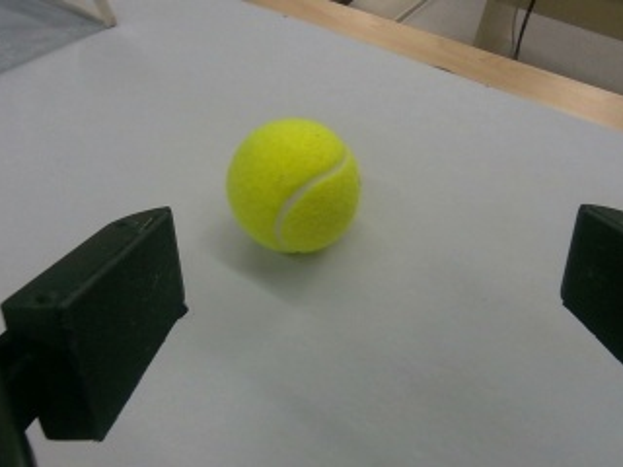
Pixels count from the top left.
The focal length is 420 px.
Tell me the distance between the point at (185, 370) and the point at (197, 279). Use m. approximately 0.048 m
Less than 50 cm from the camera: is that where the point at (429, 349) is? yes
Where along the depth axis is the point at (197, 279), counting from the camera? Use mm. approximately 220 mm
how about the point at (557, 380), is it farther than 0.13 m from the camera yes
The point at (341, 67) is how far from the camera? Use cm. approximately 34.9 cm
